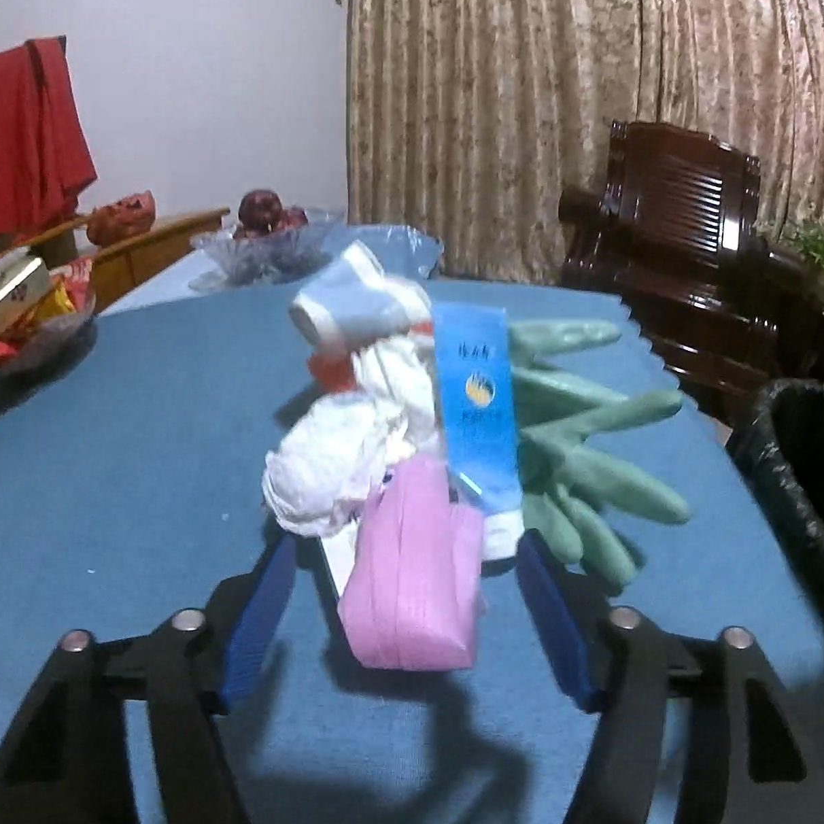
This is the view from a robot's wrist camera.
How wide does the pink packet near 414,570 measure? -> 0.046 m
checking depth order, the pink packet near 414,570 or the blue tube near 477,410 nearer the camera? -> the pink packet
